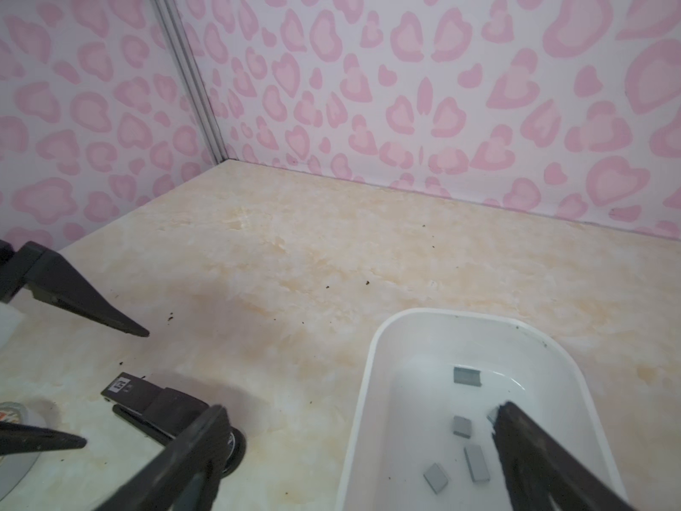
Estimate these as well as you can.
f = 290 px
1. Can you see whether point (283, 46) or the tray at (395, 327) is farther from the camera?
point (283, 46)
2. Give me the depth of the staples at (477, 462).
221 mm
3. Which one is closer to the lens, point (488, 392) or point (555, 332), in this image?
point (488, 392)
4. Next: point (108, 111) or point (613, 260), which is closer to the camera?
point (613, 260)
